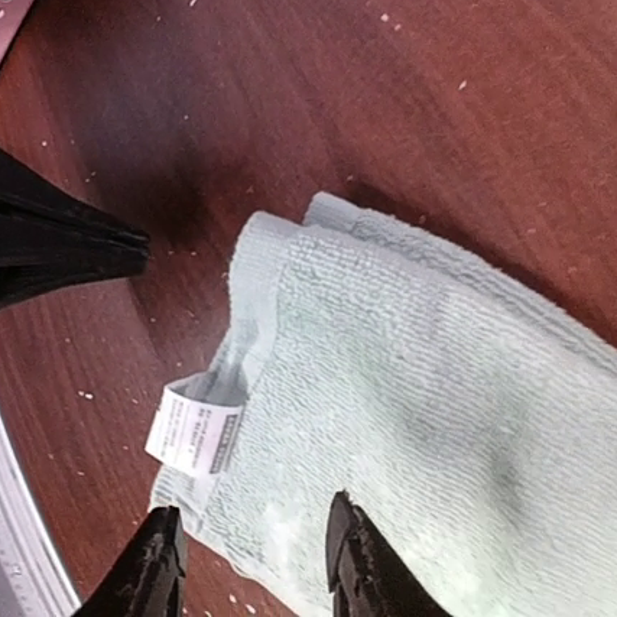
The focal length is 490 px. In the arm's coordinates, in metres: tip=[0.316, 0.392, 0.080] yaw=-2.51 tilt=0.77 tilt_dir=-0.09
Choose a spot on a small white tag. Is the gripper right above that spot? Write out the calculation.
Small white tag: pixel (191, 437)
Where the gripper would land: (345, 470)
Offset right in the image ≈ -0.045 m
Offset up in the image ≈ 0.007 m
Image right, in the arm's axes = (cos(yaw), sin(yaw)) = (cos(-2.51), sin(-2.51)) = (-0.807, -0.590)
Image up, in the arm's axes = (-sin(yaw), cos(yaw)) = (0.590, -0.807)
Move = offset right × image right + offset up × image up = -0.045 × (-0.807, -0.590) + 0.007 × (0.590, -0.807) = (0.040, 0.021) m
Goal = tip + move = (0.316, 0.392) + (0.040, 0.021) = (0.356, 0.413) m
Length of the move = √(0.040² + 0.021²) = 0.045 m
Lined up (within 0.02 m)? 0.045 ≥ 0.02, so no
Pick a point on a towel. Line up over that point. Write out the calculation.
Towel: pixel (525, 466)
Where the gripper would land: (345, 470)
Offset right in the image ≈ 0.049 m
Offset up in the image ≈ 0.006 m
Image right, in the arm's axes = (cos(yaw), sin(yaw)) = (cos(-2.51), sin(-2.51)) = (-0.807, -0.590)
Image up, in the arm's axes = (-sin(yaw), cos(yaw)) = (0.590, -0.807)
Move = offset right × image right + offset up × image up = 0.049 × (-0.807, -0.590) + 0.006 × (0.590, -0.807) = (-0.036, -0.034) m
Goal = tip + move = (0.316, 0.392) + (-0.036, -0.034) = (0.280, 0.358) m
Length of the move = √((-0.036)² + (-0.034)²) = 0.050 m
Already lined up (within 0.02 m)? 0.050 ≥ 0.02, so no
